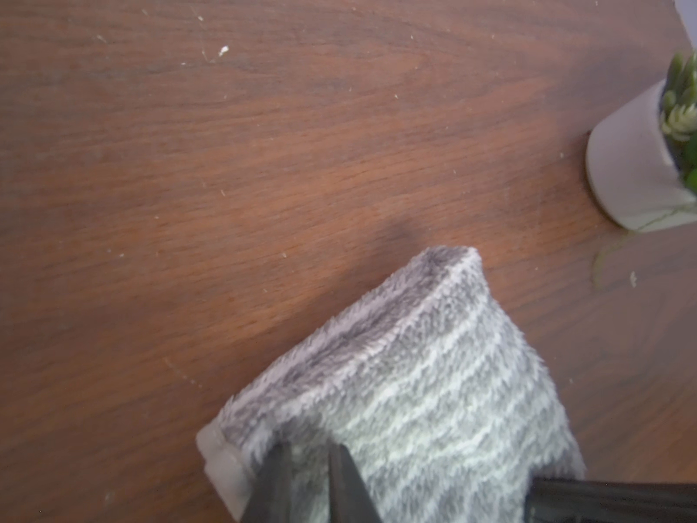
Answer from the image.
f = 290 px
**left or right to line up w/ the white pot located at (630, 172)?**
Right.

**At what distance from the camera does the white pot located at (630, 172) appear?**
18.4 centimetres.

